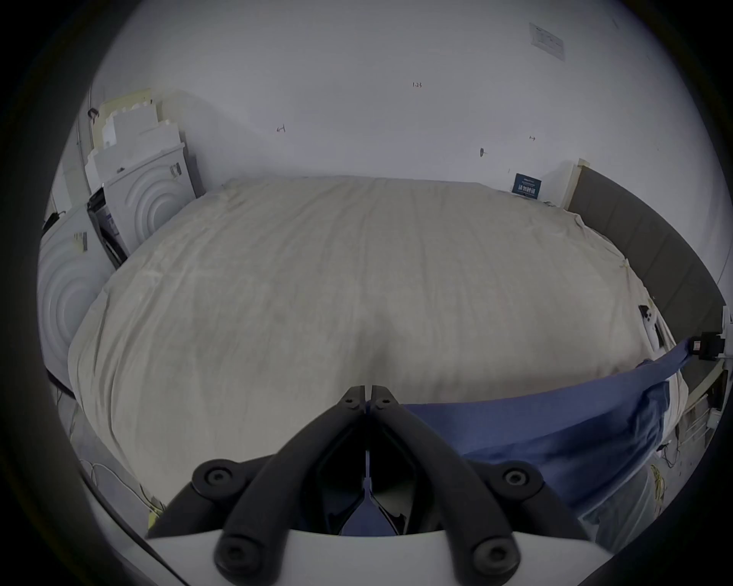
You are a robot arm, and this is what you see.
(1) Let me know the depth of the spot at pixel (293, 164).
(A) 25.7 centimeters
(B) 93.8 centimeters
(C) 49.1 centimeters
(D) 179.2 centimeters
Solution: (B)
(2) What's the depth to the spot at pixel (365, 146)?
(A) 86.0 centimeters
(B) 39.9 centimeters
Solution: (A)
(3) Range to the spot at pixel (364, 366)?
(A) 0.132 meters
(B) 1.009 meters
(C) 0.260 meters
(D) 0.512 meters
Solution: (C)
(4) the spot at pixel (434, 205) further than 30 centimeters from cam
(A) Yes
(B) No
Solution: (A)
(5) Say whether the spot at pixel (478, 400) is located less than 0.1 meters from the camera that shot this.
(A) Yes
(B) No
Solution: (B)
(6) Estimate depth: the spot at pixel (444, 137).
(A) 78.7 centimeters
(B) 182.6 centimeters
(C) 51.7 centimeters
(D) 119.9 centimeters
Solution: (A)
